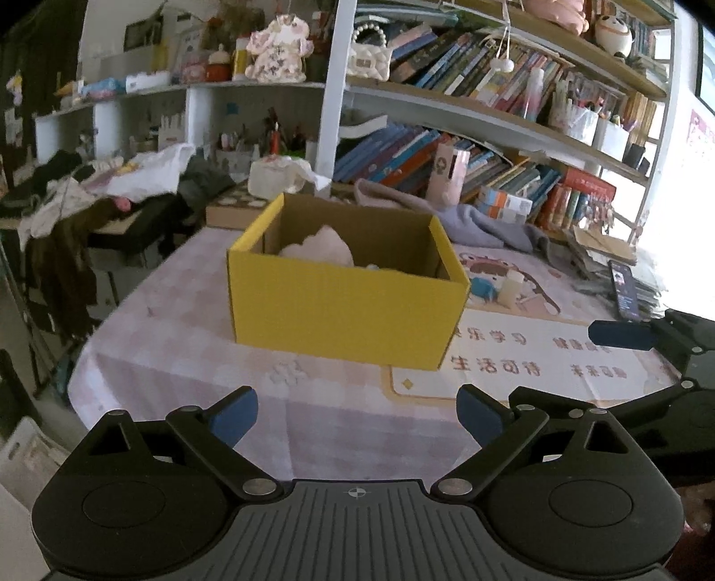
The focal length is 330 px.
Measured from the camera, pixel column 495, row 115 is 69.1 centimeters away.
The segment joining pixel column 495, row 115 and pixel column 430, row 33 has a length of 27.0 centimeters.
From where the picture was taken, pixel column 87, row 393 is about 32.8 centimeters away.
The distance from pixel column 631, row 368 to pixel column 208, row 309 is 68.6 centimeters.
